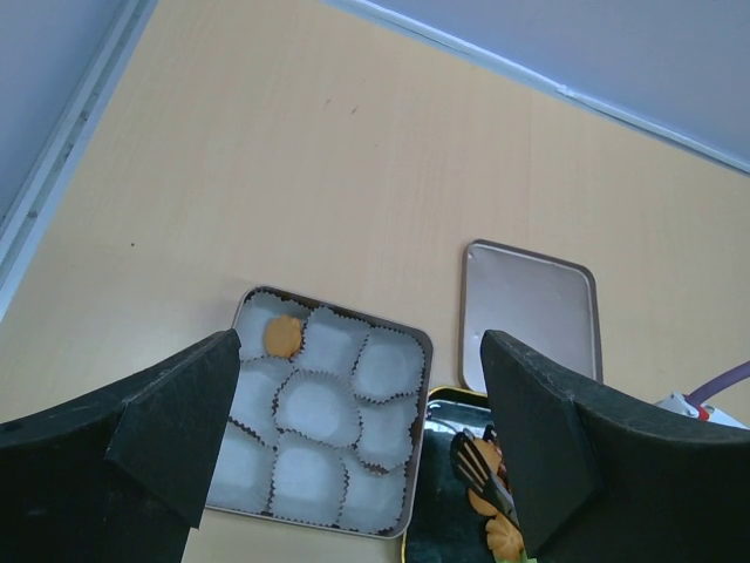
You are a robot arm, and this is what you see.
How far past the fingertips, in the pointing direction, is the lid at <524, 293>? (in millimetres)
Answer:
~257mm
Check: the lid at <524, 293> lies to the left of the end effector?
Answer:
no
